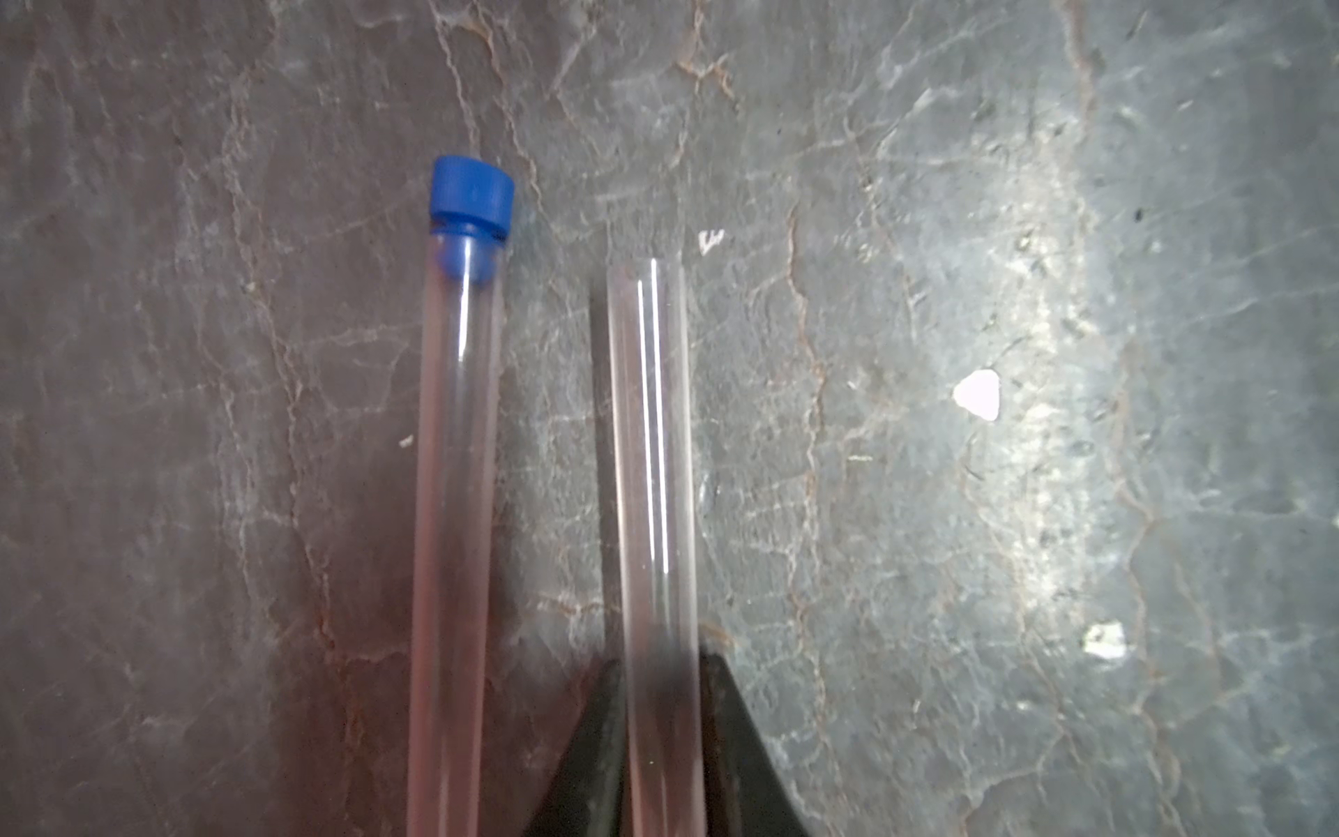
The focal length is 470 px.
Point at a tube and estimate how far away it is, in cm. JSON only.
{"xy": [648, 321], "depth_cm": 9.8}
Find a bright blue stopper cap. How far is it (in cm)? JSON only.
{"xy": [471, 187], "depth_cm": 9.1}
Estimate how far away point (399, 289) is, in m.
0.11
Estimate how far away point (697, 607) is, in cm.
9.8
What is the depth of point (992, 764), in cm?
9.1
